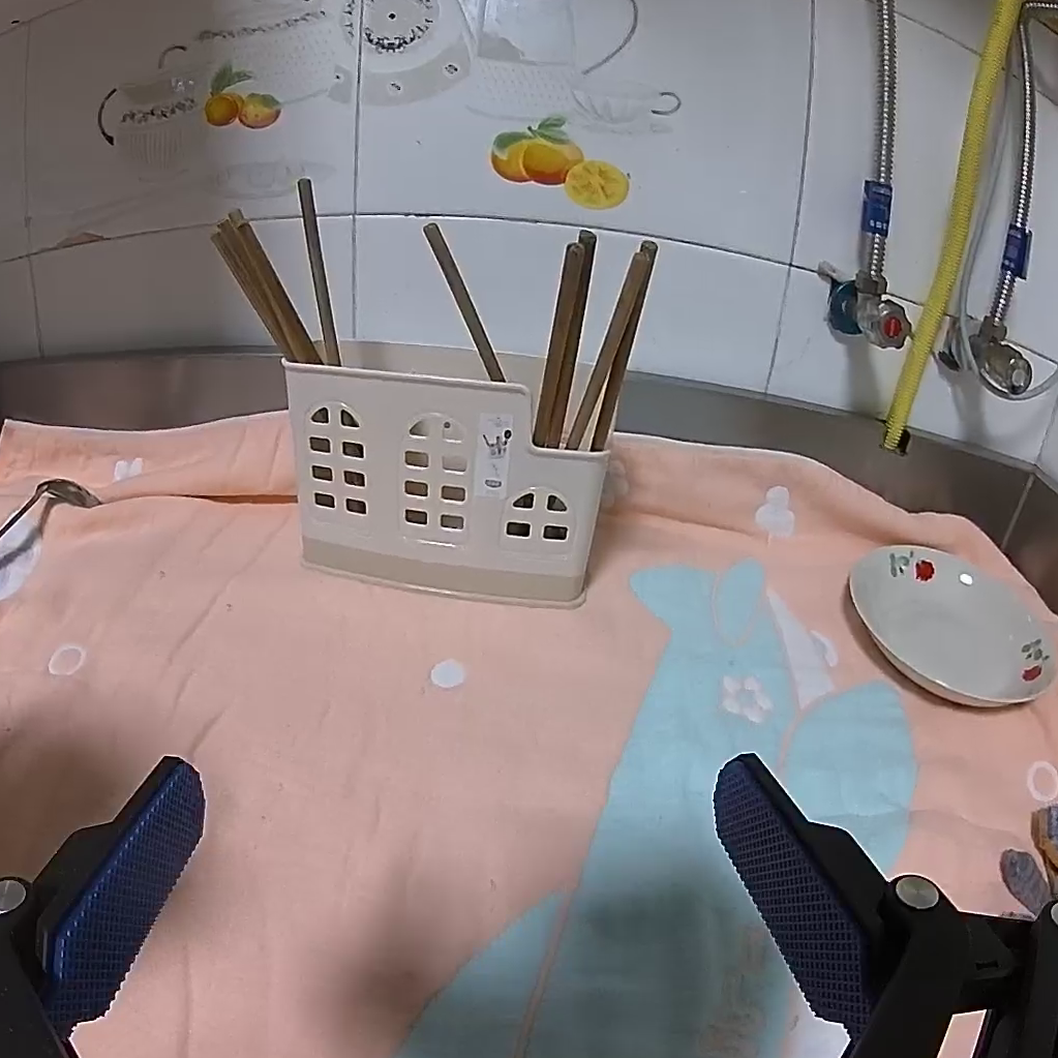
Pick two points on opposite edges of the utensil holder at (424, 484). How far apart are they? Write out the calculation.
Physical span: about 18.6 cm
Edge pixels: (295, 452), (601, 488)
Span in the image = sqrt((601 - 295)^2 + (488 - 452)^2) = 308 px
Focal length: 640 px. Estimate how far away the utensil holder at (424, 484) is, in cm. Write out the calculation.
Distance = focal length * physical span / span in the image = 640 * 18.6 / 308 = 38.6 cm
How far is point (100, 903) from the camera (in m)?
0.07
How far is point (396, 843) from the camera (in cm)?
26.0
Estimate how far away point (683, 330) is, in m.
0.43
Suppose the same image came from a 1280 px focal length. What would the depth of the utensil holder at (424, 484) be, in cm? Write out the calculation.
Distance = focal length * physical span / span in the image = 1280 * 18.6 / 308 = 77.3 cm
